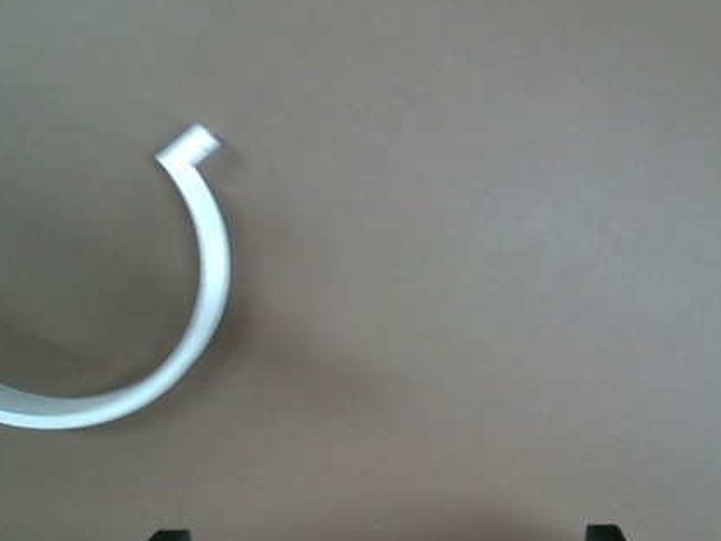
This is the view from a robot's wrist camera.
The depth of the strip at (151, 385) is thirty-four centimetres.
The depth of the surface at (409, 30) is thirty-four centimetres.
The depth of the surface at (141, 263) is thirty-five centimetres.
